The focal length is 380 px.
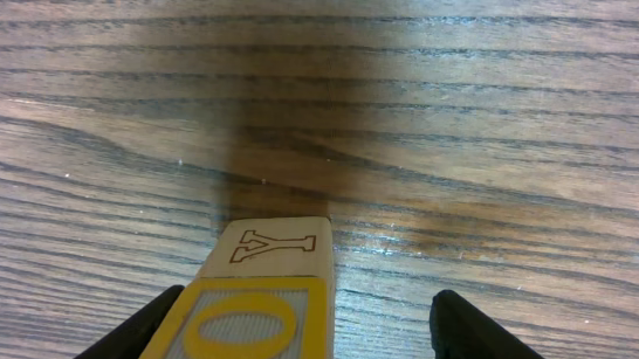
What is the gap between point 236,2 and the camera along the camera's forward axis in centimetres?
9.4

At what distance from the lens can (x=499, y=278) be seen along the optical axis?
114 millimetres

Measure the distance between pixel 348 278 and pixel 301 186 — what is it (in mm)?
33

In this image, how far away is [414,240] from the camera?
11.1cm

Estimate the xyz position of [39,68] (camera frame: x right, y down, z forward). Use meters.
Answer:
(-0.076, -0.030, 0.102)

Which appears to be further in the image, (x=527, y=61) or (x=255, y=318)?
(x=527, y=61)

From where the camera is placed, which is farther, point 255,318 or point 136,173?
point 136,173

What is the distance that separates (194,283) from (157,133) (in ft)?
0.15

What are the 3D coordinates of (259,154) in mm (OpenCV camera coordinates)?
(-17, -7, 106)

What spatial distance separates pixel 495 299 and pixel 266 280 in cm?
7.5

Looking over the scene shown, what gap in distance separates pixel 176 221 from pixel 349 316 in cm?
6.1

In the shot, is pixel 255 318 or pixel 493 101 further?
pixel 493 101

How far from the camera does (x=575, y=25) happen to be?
91 millimetres

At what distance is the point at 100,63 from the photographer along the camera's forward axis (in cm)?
10.1

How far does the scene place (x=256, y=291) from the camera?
78 millimetres

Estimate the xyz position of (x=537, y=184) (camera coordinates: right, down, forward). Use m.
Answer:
(0.061, 0.001, 0.104)

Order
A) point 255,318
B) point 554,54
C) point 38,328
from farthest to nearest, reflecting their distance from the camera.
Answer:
1. point 38,328
2. point 554,54
3. point 255,318

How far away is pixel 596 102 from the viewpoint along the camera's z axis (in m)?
0.10

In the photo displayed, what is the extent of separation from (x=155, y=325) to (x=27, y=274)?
0.259 feet

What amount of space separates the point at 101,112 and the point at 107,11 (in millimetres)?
27

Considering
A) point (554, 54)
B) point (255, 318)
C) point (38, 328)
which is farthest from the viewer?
point (38, 328)

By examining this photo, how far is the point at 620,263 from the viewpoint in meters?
0.11

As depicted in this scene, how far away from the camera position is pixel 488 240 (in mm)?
110
